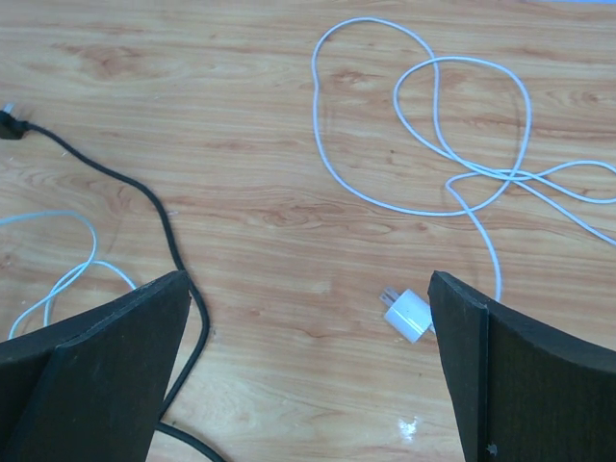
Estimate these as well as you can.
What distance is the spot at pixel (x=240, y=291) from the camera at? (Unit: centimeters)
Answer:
40.4 cm.
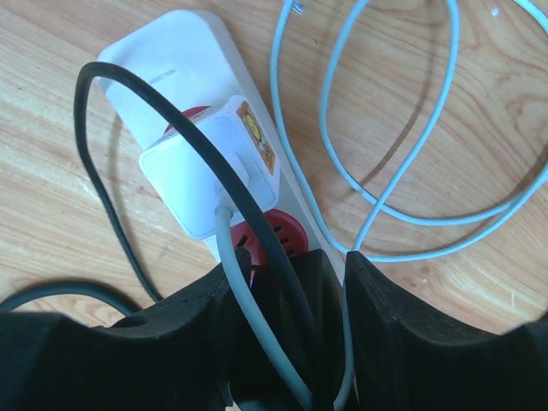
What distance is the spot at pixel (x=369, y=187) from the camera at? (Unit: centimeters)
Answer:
17.9 cm.
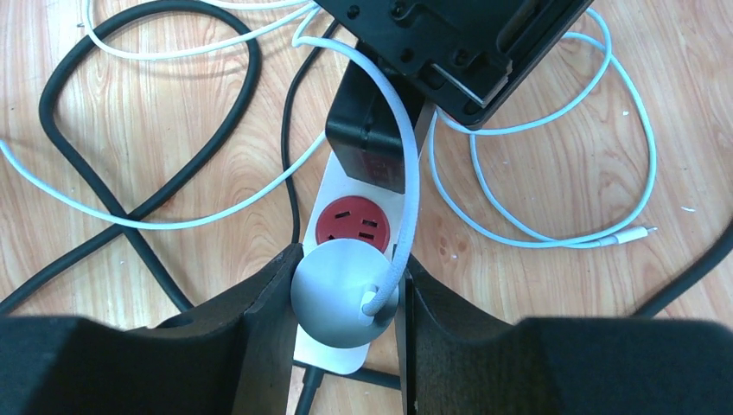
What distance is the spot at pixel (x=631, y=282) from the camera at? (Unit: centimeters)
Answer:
20.3 cm.
